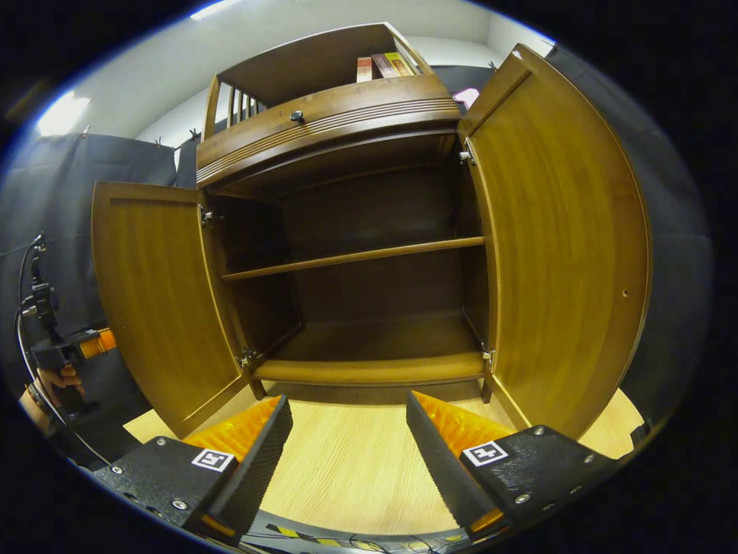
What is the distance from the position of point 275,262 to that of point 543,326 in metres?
0.72

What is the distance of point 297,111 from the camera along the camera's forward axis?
0.36m

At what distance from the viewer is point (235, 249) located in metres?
0.56

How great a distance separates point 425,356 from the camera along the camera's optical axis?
541 millimetres

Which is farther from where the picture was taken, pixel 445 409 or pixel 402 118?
pixel 402 118

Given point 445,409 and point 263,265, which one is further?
point 263,265

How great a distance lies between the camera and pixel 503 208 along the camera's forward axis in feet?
0.91

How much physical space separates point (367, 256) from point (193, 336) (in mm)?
405

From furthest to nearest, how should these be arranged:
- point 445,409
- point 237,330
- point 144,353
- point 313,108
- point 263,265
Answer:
point 263,265, point 237,330, point 313,108, point 144,353, point 445,409

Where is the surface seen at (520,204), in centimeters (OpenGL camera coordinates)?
(17.6, 9.4, -23.3)

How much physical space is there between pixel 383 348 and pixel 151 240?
610 millimetres

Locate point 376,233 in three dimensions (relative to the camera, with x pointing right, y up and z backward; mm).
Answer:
(24, 152, -753)

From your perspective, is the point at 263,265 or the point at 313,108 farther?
the point at 263,265

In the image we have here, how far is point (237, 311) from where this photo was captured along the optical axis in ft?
1.80

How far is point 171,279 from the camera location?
1.215 feet

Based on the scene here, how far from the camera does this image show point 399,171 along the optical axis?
0.68 meters

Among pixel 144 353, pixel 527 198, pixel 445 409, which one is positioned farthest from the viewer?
pixel 144 353

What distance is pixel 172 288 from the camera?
1.219 ft

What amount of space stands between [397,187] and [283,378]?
680mm

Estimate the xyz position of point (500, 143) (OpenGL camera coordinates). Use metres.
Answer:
(0.164, 0.180, -0.222)

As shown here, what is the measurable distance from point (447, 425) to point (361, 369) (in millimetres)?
455

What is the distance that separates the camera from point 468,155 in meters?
0.32

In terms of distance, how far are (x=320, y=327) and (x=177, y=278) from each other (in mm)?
554
